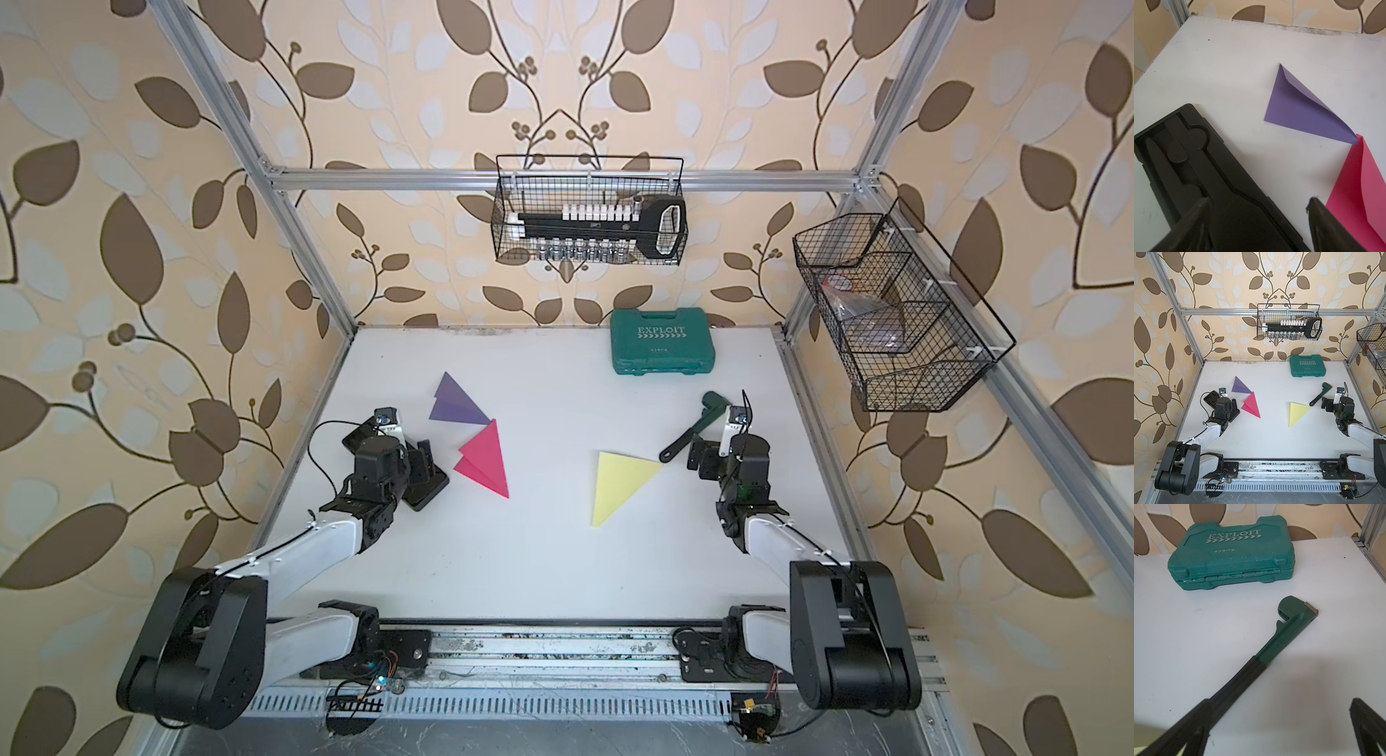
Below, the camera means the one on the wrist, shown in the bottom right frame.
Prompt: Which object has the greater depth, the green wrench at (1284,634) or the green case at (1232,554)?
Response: The green case.

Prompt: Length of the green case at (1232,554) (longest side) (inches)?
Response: 9.8 in.

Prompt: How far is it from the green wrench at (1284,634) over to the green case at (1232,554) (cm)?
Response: 18.2 cm.

